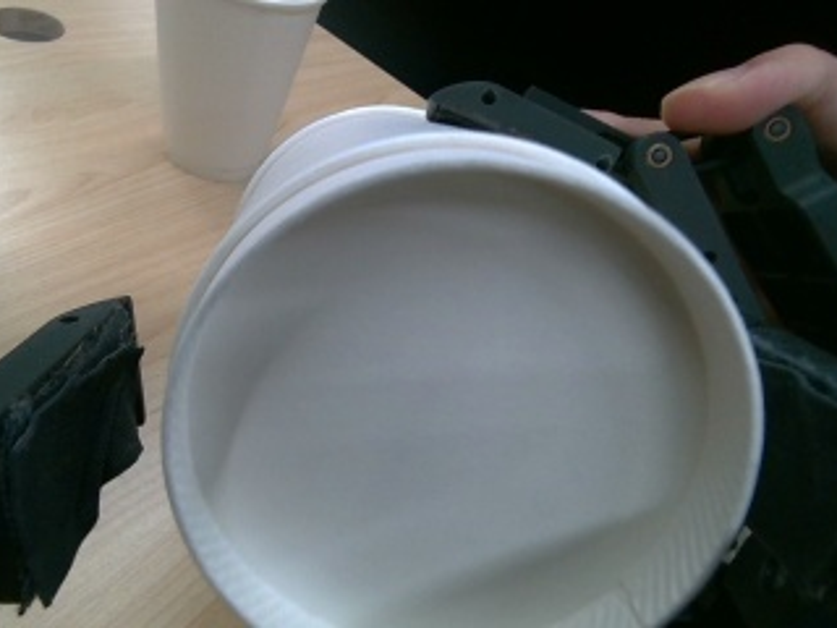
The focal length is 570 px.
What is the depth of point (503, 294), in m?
0.070
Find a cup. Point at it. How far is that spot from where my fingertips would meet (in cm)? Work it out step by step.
Where the fingertips would meet: at (385, 351), depth ≈ 11.4 cm
Cup: at (461, 440), depth ≈ 7.6 cm
Forward = object depth - fingertip depth = 7.6 - 11.4 = -3.8 cm
Right of the fingertips ≈ 0.7 cm
Down from the fingertips ≈ 0.9 cm
Total distance = sqrt(forward^2 + right^2 + down^2) = sqrt((-3.8)^2 + 0.7^2 + 0.9^2) = 4.0 cm
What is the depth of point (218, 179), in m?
0.333
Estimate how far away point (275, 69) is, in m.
0.287
